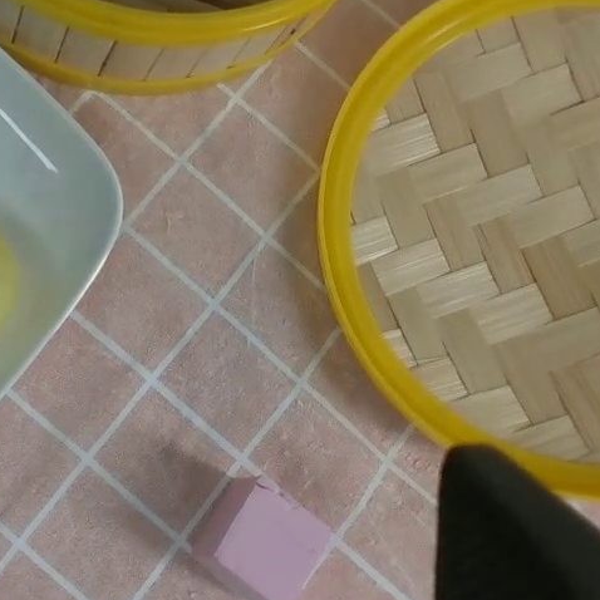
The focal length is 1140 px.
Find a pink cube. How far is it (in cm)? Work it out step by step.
Location: (261, 541)
Endpoints: (213, 507), (309, 576)
Apparent size = sqrt((309 - 213)^2 + (576 - 507)^2) = 118 px
Real size: about 4.4 cm
Depth = focal length * real size / apparent size = 1140 * 4.4 / 118 = 42.5 cm
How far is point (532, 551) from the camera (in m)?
0.092
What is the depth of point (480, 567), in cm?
10.4
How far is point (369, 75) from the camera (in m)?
0.492
